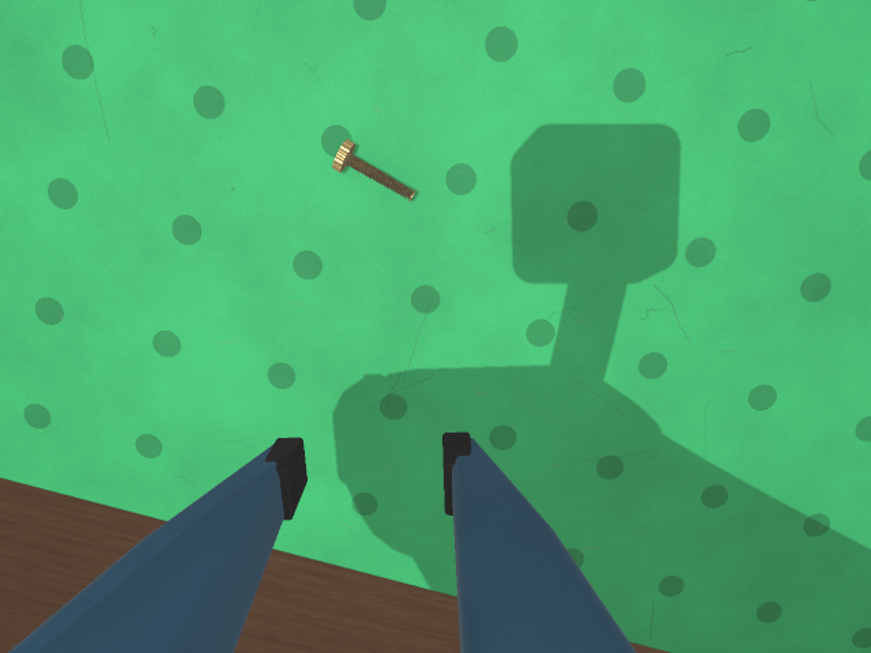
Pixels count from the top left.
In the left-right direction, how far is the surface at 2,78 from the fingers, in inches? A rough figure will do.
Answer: 6 in left or so.
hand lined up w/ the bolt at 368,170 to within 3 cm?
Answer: no
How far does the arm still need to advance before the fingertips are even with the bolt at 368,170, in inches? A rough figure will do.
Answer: That'd be 3 in.
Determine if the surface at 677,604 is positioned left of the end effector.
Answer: no
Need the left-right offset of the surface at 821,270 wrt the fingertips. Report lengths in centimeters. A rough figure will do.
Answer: It comes to 17 cm right.
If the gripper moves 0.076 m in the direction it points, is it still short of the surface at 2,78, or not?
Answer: yes
